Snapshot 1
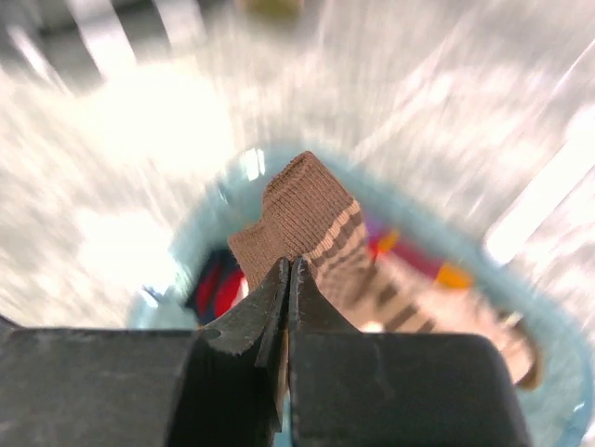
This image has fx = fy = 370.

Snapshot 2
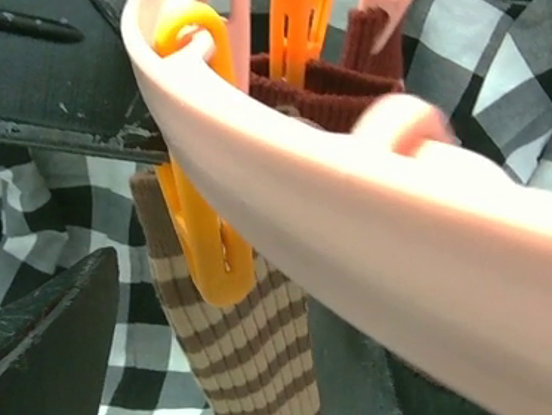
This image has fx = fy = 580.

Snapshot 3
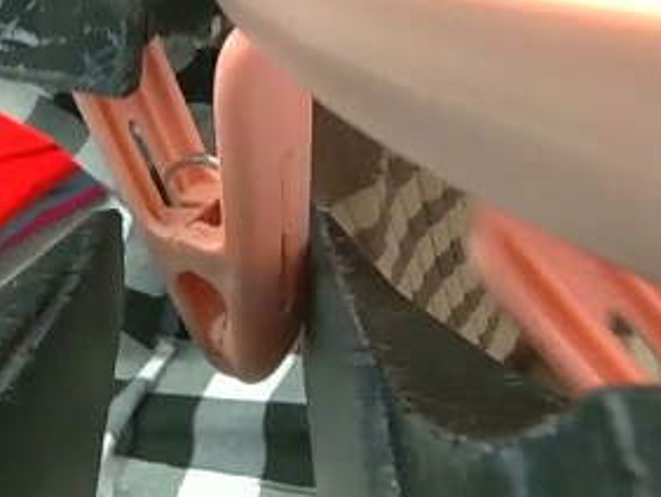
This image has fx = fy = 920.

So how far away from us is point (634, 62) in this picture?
63 mm
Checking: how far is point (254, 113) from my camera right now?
119 mm
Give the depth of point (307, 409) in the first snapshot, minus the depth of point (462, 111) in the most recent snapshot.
-51 mm
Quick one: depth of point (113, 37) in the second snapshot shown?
118 mm
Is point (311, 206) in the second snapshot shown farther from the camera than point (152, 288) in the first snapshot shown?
no
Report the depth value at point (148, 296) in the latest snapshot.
510 mm
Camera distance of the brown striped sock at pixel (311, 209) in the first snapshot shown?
148 mm
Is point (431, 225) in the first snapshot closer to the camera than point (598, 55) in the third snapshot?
no
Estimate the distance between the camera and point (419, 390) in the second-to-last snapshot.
65 mm
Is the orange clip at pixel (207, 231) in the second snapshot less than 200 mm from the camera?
yes
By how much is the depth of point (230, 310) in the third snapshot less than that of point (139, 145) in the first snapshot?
222 mm
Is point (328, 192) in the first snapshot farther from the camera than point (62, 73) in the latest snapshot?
yes
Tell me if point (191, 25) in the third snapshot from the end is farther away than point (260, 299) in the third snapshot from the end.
yes
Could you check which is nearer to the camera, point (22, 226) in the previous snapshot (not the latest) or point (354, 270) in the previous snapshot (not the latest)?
point (354, 270) in the previous snapshot (not the latest)
